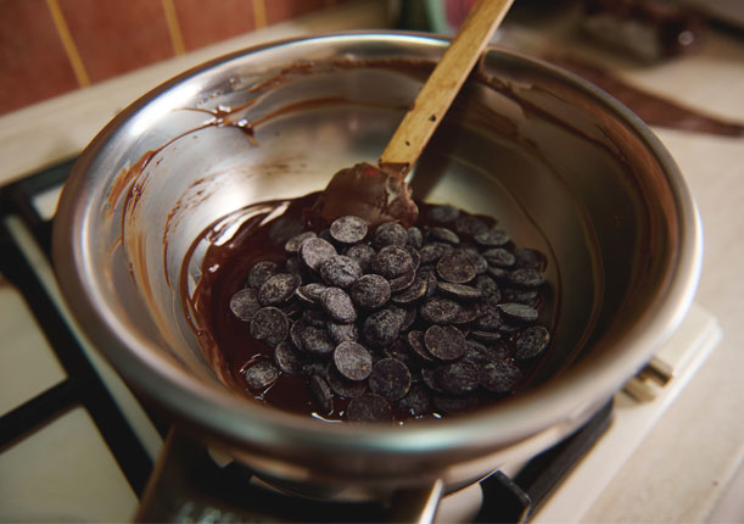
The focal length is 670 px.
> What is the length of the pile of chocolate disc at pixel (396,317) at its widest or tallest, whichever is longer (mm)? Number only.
123
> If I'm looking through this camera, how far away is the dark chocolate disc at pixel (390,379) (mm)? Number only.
251
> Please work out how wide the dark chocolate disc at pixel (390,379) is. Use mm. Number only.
15
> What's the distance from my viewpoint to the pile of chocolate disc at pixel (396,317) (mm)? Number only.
264
